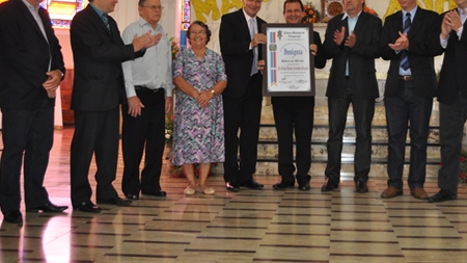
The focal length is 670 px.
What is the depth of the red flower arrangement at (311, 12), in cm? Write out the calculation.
Edges: (310, 2), (310, 22)
Real size ≈ 33.3 cm
Apparent size = 22 - 2 = 20 px
Distance from the camera = focal length · real size / apparent size = 670 · 33.3 / 20 = 1115.5 cm
